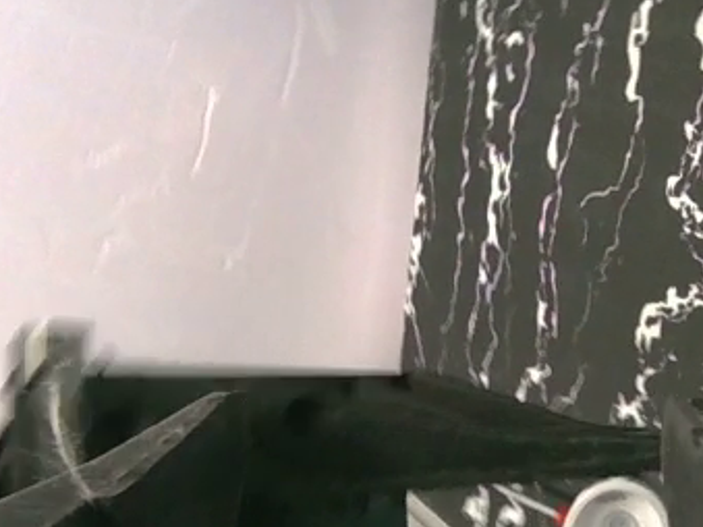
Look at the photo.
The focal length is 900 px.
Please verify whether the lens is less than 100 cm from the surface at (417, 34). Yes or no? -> yes
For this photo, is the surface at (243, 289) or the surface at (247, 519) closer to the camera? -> surface at (247, 519)
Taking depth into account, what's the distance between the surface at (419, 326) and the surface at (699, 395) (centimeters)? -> 27.4
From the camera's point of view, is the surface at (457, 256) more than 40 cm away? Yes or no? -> yes
